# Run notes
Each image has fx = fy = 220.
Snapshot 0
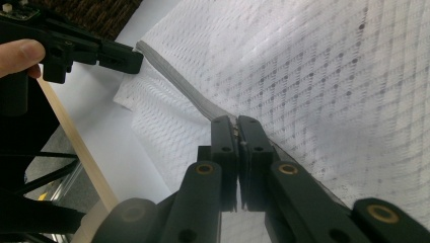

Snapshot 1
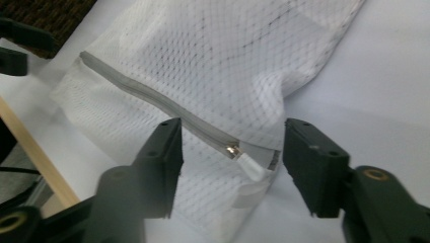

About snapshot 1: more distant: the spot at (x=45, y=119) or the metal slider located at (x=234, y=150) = the spot at (x=45, y=119)
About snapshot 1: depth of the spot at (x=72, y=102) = 27 cm
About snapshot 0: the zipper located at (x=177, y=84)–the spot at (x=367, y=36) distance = 14 cm
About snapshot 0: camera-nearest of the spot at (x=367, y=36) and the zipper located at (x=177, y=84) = the spot at (x=367, y=36)
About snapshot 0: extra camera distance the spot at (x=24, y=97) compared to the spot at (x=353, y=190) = 12 cm
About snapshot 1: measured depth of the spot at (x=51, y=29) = 34 cm
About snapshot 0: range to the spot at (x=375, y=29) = 10 cm
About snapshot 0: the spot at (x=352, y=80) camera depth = 11 cm
